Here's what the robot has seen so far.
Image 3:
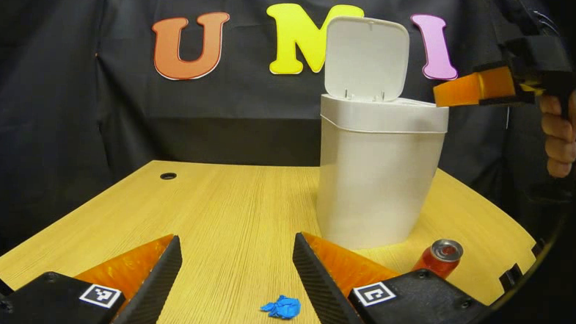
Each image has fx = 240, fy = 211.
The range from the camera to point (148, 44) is 65.0 cm.
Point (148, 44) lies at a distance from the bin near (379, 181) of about 88.6 cm.
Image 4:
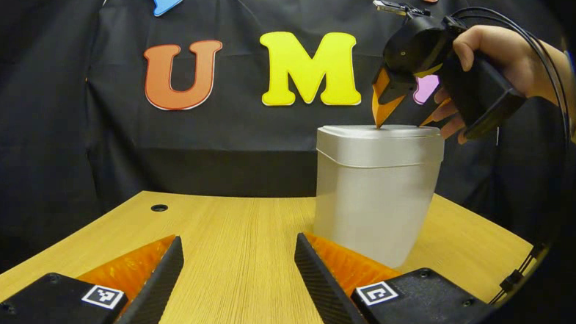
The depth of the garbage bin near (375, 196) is 31.3 cm.
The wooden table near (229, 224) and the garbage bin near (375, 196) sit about 38.3 cm from each other.
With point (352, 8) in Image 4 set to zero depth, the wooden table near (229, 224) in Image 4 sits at -13.9 cm.
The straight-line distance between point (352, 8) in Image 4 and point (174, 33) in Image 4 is 69.5 cm.
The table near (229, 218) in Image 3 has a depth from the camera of 43.4 cm.
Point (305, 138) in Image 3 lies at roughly 75.7 cm from the camera.
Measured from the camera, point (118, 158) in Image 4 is 70.9 cm away.
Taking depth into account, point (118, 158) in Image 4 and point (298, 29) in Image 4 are 85.1 cm apart.
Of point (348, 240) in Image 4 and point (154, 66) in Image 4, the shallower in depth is point (348, 240) in Image 4.
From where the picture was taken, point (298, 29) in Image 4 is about 69.4 cm away.
